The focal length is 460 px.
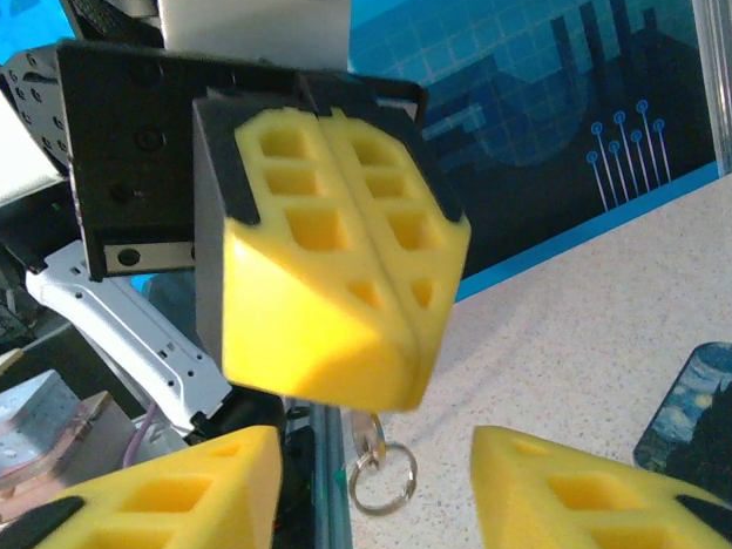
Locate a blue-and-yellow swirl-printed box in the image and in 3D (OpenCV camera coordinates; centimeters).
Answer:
(697,405), at (21.9, 8.7, 29.9)

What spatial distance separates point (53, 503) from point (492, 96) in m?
0.719

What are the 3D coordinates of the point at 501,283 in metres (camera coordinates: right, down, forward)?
(0.204, 0.013, 0.692)

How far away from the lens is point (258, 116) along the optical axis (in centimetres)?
9.7

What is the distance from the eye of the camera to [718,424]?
0.282 meters

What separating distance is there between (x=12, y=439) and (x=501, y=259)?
78.6 centimetres

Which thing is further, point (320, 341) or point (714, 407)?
point (714, 407)

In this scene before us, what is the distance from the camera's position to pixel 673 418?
0.299 m

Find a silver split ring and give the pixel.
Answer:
(383, 478)

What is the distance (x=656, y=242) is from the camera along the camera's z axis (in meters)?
0.604

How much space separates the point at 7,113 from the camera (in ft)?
0.797

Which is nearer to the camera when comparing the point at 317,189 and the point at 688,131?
the point at 317,189

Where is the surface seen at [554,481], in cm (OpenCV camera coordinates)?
(2.9, 3.2, 7.0)

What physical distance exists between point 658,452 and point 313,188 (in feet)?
0.995

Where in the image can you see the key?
(368, 435)

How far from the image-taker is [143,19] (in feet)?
0.564

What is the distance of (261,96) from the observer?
111 millimetres

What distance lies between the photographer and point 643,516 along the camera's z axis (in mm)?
58

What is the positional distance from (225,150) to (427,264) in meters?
0.044

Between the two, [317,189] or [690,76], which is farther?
[690,76]
